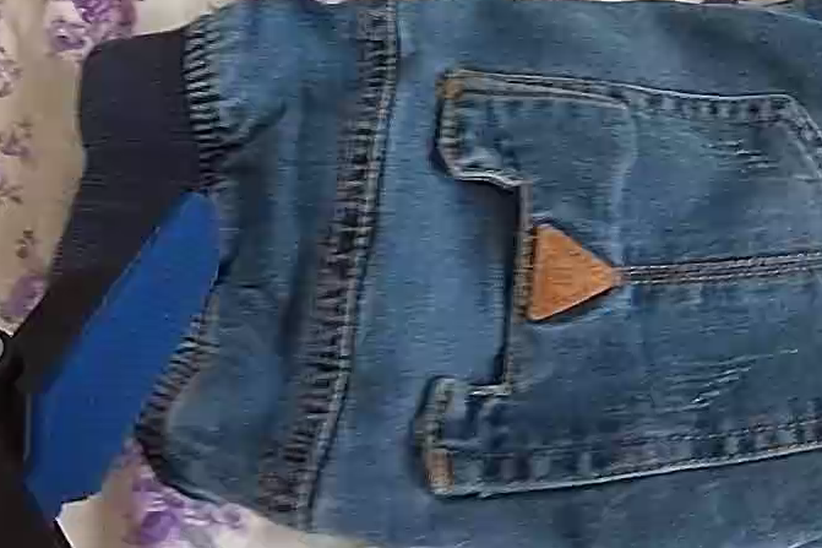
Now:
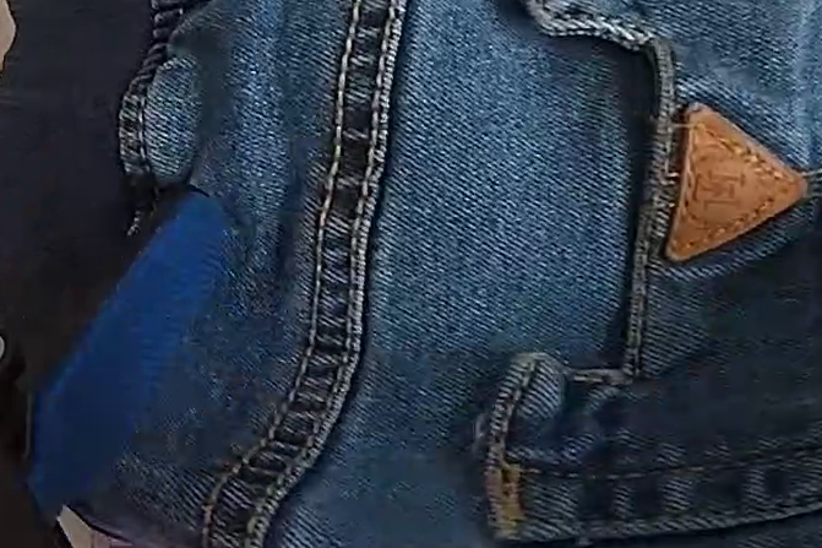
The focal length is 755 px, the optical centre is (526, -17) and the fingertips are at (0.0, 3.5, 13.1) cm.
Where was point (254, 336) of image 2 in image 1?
[281, 360]
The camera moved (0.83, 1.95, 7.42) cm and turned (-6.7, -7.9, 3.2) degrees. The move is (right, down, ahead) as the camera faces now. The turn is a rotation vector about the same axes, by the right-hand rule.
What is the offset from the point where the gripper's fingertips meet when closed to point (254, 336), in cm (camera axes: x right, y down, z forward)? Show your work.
In image 1: (281, 360)
Lens distortion: noticeable, but triangulation still works here
With the camera's turn undone = (281, 360) rotated by (6.7, 7.9, -3.2) degrees = (418, 255)
Parallax in x = 418 - 254 = 164 px
Pixels from centre = 418 - 526 = -108 px
Depth = (focal length · move right - pixels from centre · move ahead) / parallax = (755 · 0.83 - (-108) · 7.42) / 164 = (626.65 - (-801.36)) / 164 = 1428.01 / 164 = 8.7 cm
Right of the camera ≈ -3.6 cm
Down from the camera ≈ 4.6 cm
Offset = (right, down, depth) - fingertips = (-3.6, 4.6, 8.7) - (0.0, 3.5, 13.1) = (-3.6, 1.1, -4.4) cm
Between the fingers? maybe
